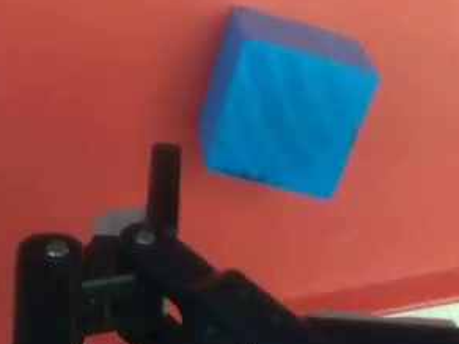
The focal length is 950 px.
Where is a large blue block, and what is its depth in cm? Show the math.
Location: (293, 84)
Endpoints: (267, 182), (310, 27)
Apparent size = √((310 − 267)² + (182 − 27)²) = 161 px
Actual size ≈ 5.7 cm
Distance = focal length × actual size / apparent size = 950 × 5.7 / 161 = 33.6 cm
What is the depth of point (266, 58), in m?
0.316
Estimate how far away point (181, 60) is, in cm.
35.7
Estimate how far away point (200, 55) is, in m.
0.357
